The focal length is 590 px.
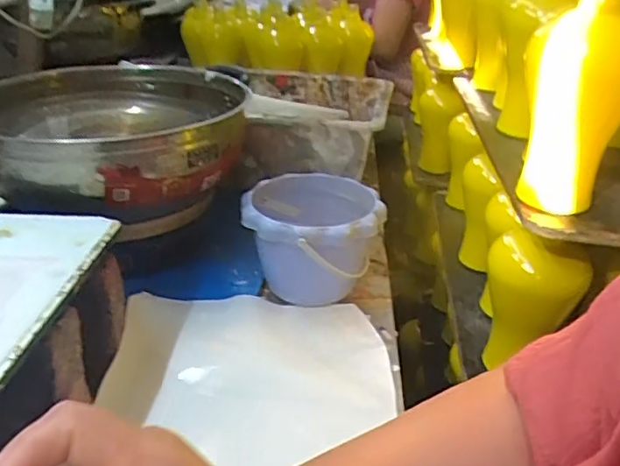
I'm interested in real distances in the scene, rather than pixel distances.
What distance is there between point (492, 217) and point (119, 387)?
486 millimetres

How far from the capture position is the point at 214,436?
0.494 m

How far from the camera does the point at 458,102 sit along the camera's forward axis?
4.071 ft

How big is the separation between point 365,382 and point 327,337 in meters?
0.074

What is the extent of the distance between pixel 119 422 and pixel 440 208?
39.28 inches

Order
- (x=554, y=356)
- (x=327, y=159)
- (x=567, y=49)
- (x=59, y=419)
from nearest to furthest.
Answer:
(x=59, y=419) < (x=554, y=356) < (x=567, y=49) < (x=327, y=159)

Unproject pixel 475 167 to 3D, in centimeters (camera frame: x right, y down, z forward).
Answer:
(24.1, -9.5, 86.5)

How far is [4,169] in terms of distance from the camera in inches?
22.71

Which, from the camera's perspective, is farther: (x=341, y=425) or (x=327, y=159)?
(x=327, y=159)

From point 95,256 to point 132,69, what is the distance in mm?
442

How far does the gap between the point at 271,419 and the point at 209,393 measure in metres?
0.060

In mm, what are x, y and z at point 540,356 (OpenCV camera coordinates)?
(135, 73, 346)

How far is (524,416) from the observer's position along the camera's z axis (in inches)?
13.28

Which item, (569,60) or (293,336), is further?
(293,336)

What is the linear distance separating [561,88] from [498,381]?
28.5cm

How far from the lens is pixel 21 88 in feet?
2.606

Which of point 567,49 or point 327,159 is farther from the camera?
point 327,159

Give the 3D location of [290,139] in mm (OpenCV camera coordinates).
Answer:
(-30, -140, 889)

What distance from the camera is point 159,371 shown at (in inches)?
23.91

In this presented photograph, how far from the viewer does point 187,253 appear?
734mm

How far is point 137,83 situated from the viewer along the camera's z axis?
2.781ft

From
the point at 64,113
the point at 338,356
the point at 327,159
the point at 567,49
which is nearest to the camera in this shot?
the point at 567,49

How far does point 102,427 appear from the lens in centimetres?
22.8
